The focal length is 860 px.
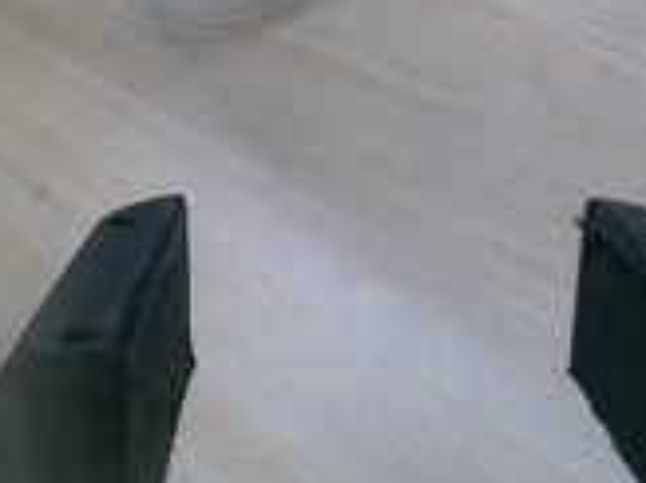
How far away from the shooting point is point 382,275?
0.186m

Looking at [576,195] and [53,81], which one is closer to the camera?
[576,195]

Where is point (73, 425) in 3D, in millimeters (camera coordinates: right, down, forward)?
(-22, 16, 75)

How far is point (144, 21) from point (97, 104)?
3.4 cm

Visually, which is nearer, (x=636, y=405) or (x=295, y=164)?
(x=636, y=405)

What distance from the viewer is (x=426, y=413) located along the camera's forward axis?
166 millimetres

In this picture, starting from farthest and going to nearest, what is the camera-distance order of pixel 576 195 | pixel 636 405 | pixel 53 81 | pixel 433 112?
pixel 53 81 > pixel 433 112 > pixel 576 195 > pixel 636 405

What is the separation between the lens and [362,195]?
0.199m

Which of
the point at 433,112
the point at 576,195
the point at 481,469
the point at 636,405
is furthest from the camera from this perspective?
the point at 433,112

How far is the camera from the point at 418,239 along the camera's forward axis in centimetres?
18.8

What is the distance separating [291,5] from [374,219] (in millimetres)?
77

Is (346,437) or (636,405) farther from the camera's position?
(346,437)

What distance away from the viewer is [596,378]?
0.104m

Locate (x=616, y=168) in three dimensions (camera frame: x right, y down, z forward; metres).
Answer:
(0.063, -0.016, 0.186)

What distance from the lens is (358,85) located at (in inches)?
8.59

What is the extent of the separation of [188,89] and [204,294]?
0.221ft

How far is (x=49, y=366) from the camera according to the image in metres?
0.074

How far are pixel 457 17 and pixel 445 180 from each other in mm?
53

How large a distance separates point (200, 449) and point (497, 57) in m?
0.117

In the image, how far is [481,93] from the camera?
0.679ft

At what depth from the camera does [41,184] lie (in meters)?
0.228

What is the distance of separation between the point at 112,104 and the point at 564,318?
0.137 meters

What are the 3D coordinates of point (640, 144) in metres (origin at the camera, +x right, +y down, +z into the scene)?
(0.069, -0.021, 0.188)
